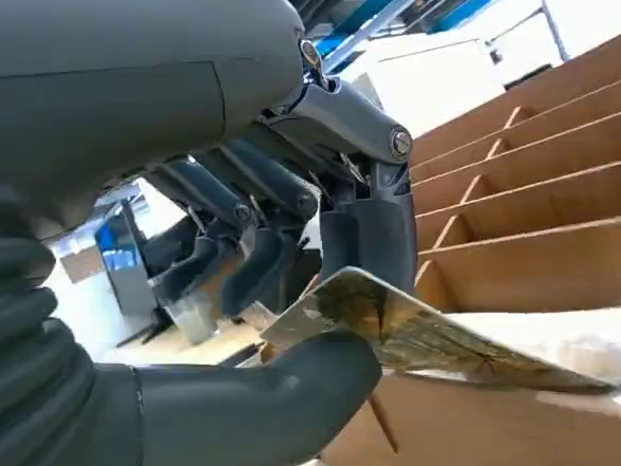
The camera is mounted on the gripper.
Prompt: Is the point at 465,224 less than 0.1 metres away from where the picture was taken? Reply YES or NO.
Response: NO

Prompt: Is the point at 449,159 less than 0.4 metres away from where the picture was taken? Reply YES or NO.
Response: YES

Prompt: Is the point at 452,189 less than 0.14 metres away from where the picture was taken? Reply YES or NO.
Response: NO

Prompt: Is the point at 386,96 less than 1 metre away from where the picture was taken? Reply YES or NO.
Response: YES

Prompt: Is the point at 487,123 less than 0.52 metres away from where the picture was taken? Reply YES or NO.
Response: YES

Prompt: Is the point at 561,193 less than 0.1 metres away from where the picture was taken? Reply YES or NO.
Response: NO

